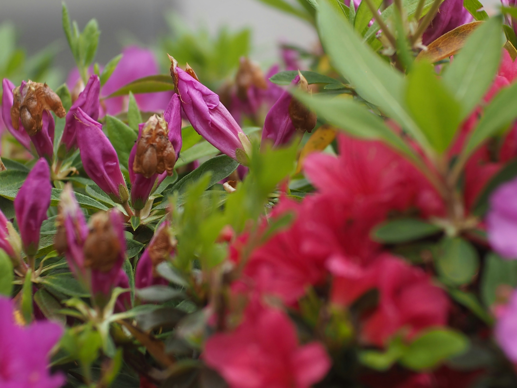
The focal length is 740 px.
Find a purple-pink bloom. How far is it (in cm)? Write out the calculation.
Pixel: (155, 179)
Edges: (133, 206), (177, 94)
Apparent span = √((177 - 133)² + (206 - 94)²) = 120 px
True span ≈ 3.6 cm
Depth = focal length × true span / apparent span = 740 × 3.6 / 120 = 22.2 cm
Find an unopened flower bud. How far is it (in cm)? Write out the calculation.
Pixel: (207, 112)
Edges: (169, 57), (236, 158)
Apparent span = √((236 - 169)² + (158 - 57)²) = 121 px
True span ≈ 3.7 cm
Depth = focal length × true span / apparent span = 740 × 3.7 / 121 = 22.6 cm
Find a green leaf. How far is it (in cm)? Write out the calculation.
Pixel: (354, 120)
Edges: (297, 92), (416, 158)
Apparent span = √((416 - 297)² + (158 - 92)²) = 136 px
True span ≈ 3.1 cm
Depth = focal length × true span / apparent span = 740 × 3.1 / 136 = 16.9 cm
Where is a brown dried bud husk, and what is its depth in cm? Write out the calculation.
Pixel: (154, 149)
Edges: (150, 177), (156, 115)
Apparent span = √((156 - 150)² + (177 - 115)²) = 62 px
True span ≈ 1.8 cm
Depth = focal length × true span / apparent span = 740 × 1.8 / 62 = 21.5 cm
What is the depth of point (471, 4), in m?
0.25
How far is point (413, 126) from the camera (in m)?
0.17
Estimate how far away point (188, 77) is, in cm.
22.6
